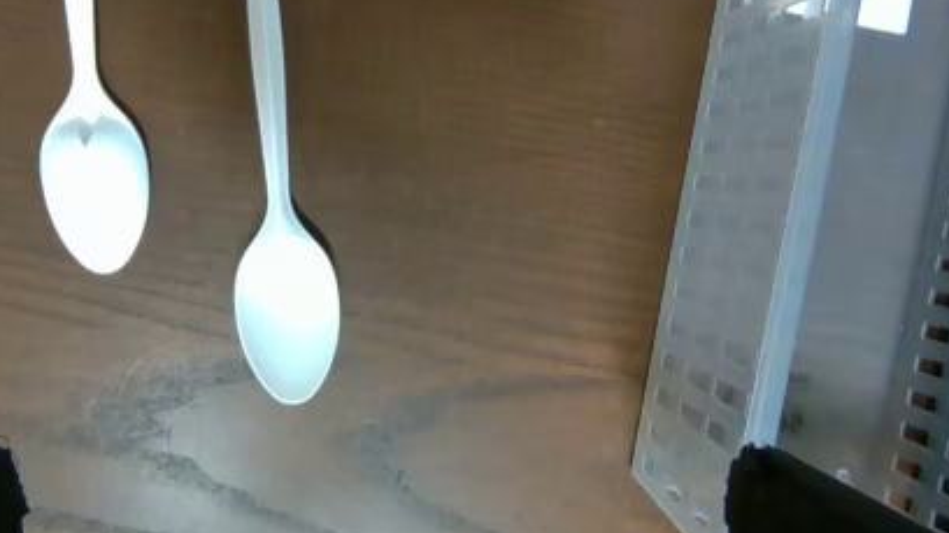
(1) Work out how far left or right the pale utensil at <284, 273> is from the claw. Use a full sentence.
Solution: Seen from the wrist camera, the pale utensil at <284, 273> is offset from the fingertips by 3.0 centimeters left.
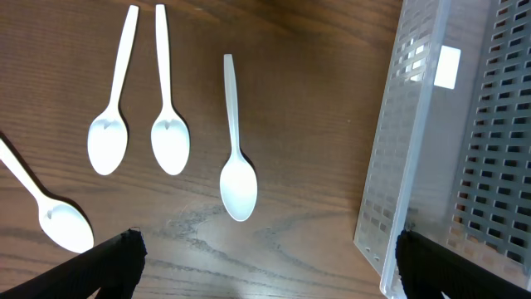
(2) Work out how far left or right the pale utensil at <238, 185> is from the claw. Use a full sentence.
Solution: Seen from the wrist camera, the pale utensil at <238, 185> is offset from the fingertips by 3.0 centimeters left.
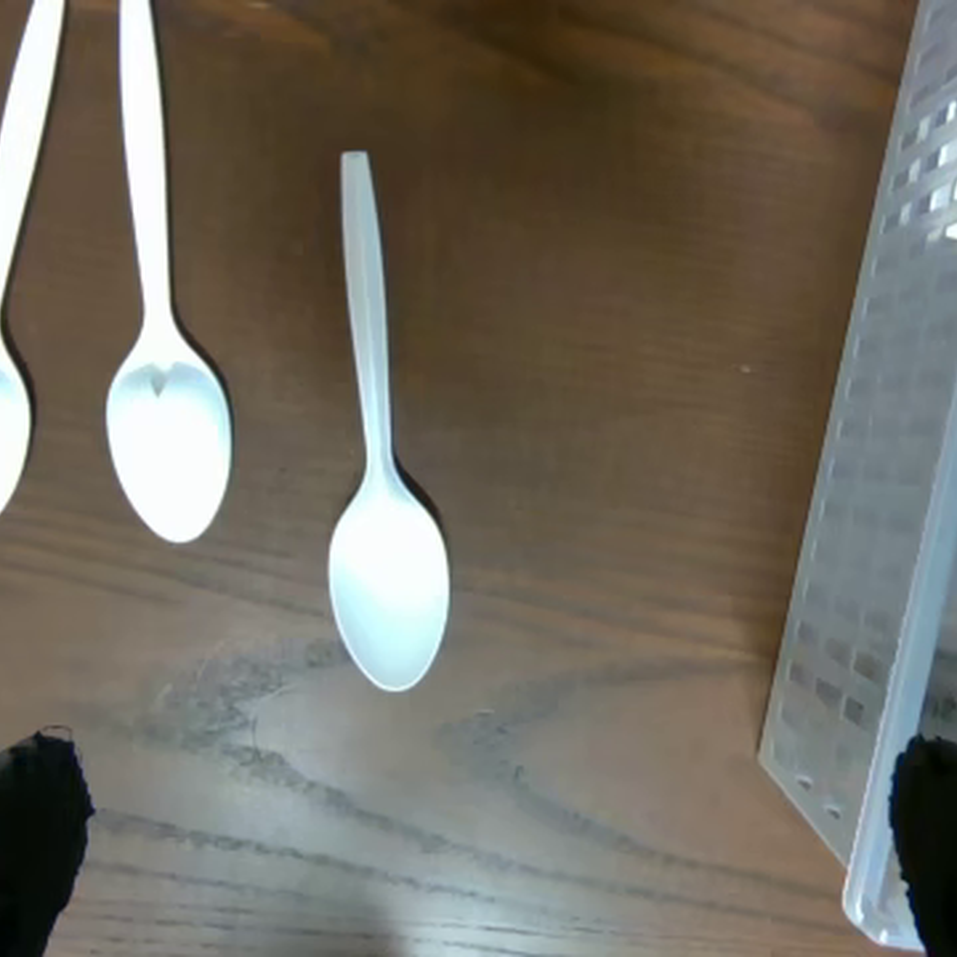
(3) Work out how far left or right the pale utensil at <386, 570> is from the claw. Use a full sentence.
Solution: Seen from the wrist camera, the pale utensil at <386, 570> is offset from the fingertips by 3.0 centimeters left.
